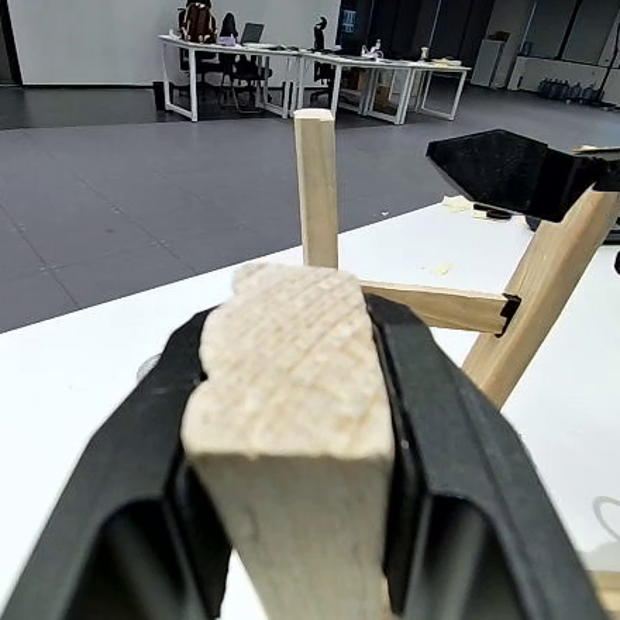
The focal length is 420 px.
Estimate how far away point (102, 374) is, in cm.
36.6
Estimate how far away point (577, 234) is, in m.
0.187
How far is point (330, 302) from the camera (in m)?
0.076
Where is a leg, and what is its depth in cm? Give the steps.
Location: (562, 247)
Opposite edges: (514, 273), (565, 304)
Apparent span = √((565 − 514)² + (304 − 273)²) = 60 px
Actual span ≈ 2.8 cm
Distance from the camera = focal length × actual span ÷ apparent span = 420 × 2.8 ÷ 60 = 19.6 cm
